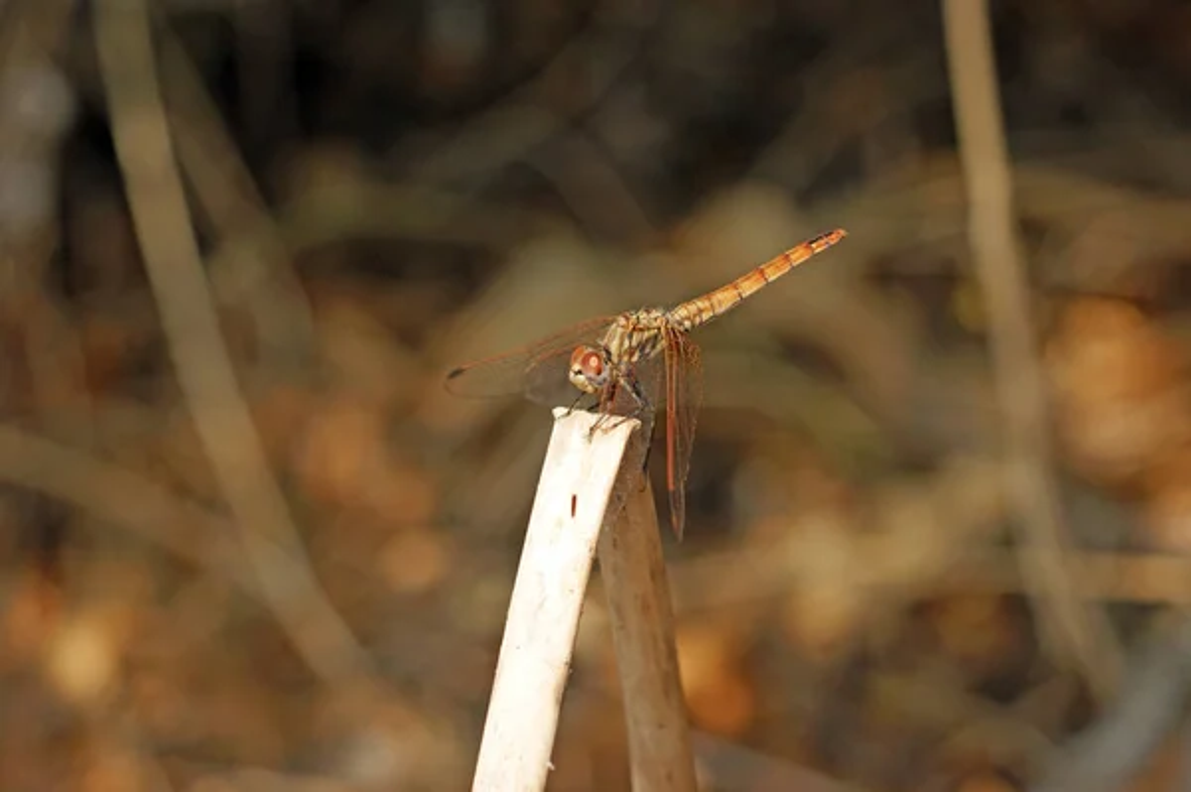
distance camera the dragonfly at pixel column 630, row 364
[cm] about 19.0 cm
